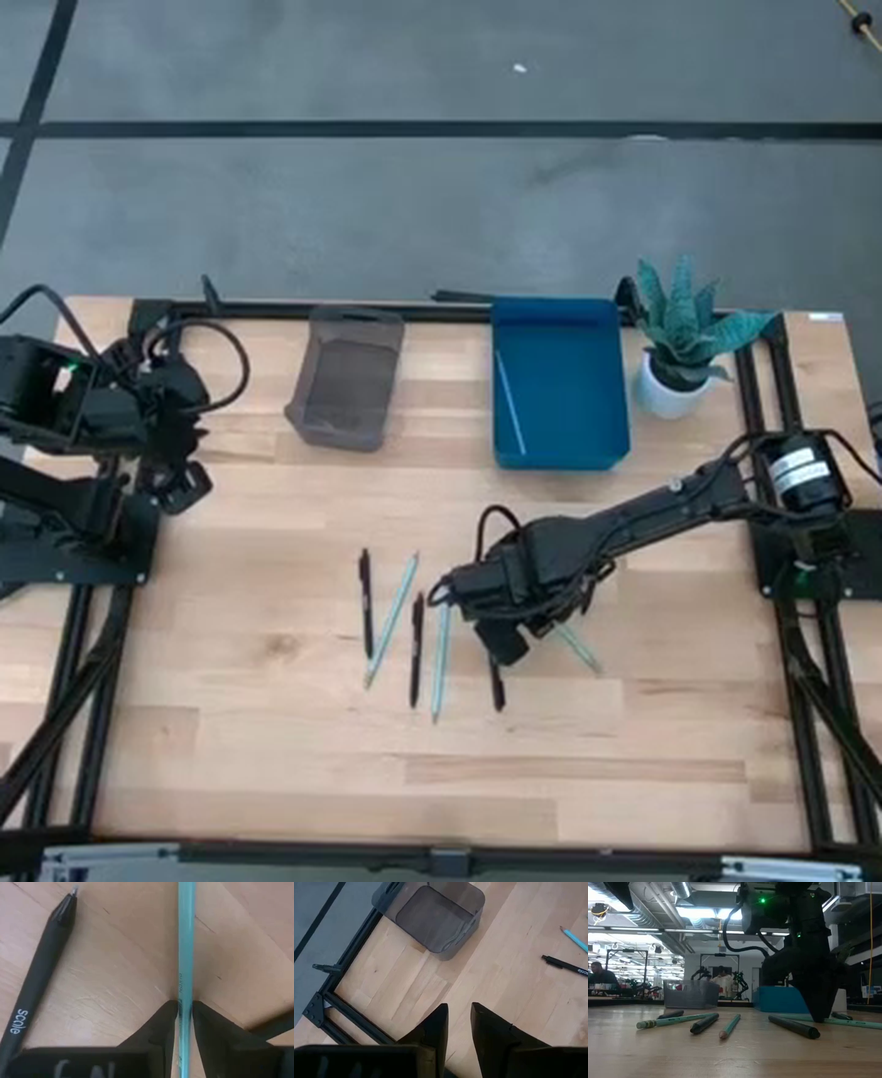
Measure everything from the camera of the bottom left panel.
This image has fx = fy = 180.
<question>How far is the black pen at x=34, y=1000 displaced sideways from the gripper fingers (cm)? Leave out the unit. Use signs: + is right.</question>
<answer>-8.0</answer>
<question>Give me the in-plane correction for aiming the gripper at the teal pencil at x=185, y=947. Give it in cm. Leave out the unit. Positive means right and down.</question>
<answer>[-0.3, -4.0]</answer>
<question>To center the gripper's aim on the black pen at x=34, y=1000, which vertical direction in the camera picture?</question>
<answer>up</answer>
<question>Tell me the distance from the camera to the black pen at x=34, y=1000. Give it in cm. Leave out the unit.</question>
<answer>9.0</answer>
